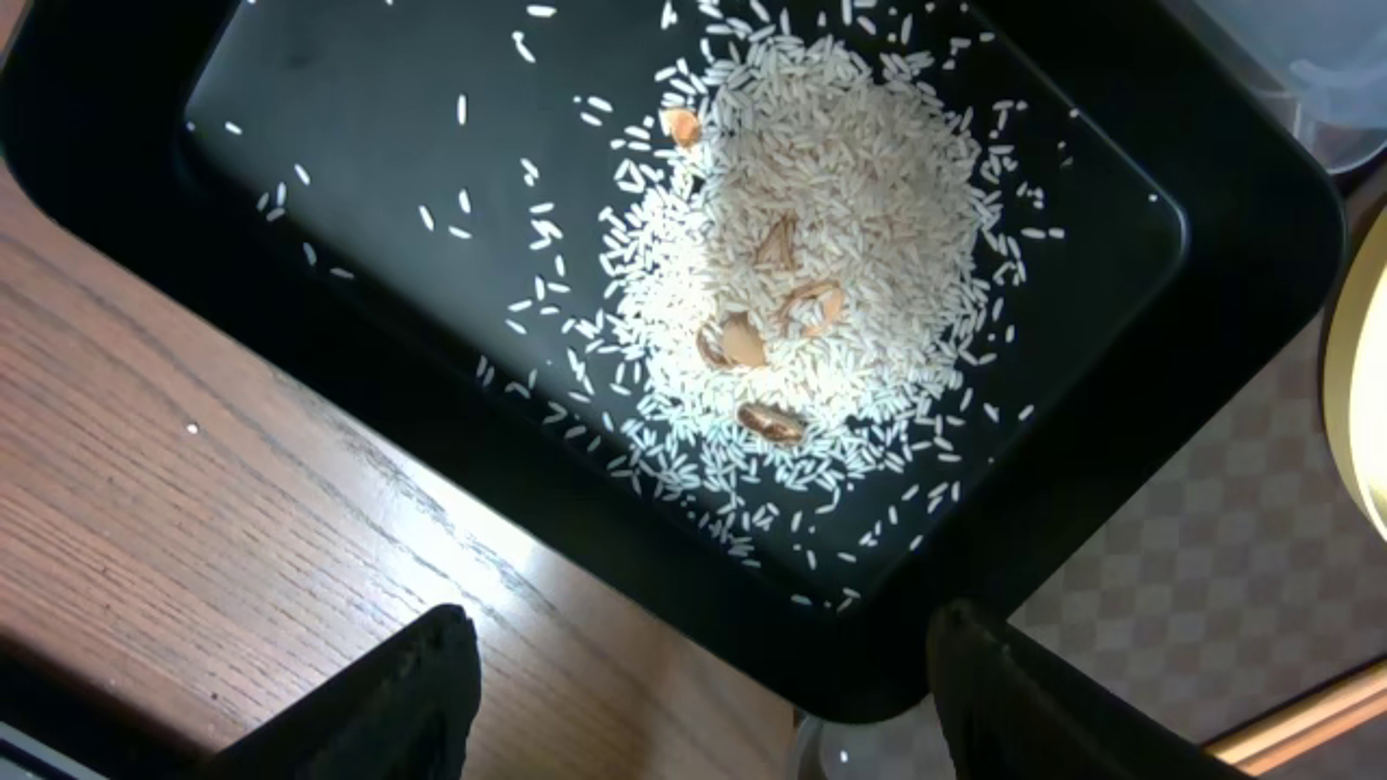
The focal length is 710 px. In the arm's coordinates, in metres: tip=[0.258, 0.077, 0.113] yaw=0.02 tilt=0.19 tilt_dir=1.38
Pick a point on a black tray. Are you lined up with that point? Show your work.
Black tray: pixel (1201, 267)
Where the gripper would land: (680, 395)
Gap right in the picture ≈ 0.149 m
Gap up in the picture ≈ 0.040 m
Picture right, in the arm's axes = (cos(yaw), sin(yaw)) = (cos(0.02), sin(0.02)) = (1.000, 0.020)
Picture up, in the arm's axes = (-sin(yaw), cos(yaw)) = (-0.020, 1.000)
Move = gap right × picture right + gap up × picture up = 0.149 × (1.000, 0.020) + 0.040 × (-0.020, 1.000) = (0.148, 0.043) m
Goal = tip + move = (0.258, 0.077) + (0.148, 0.043) = (0.406, 0.120) m
Length of the move = √(0.148² + 0.043²) = 0.154 m
Lined up (within 0.02 m)? 0.154 ≥ 0.02, so no
